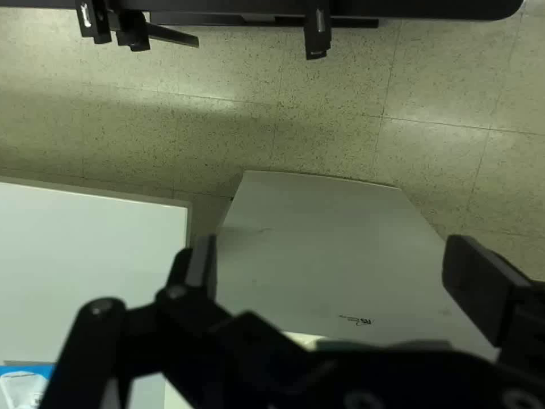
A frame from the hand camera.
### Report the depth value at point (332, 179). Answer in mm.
1303 mm from the camera.

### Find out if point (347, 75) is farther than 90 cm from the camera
yes

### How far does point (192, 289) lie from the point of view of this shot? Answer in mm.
117 mm or so.

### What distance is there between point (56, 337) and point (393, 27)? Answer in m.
About 1.096 m, straight-line.

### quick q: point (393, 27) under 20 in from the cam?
no

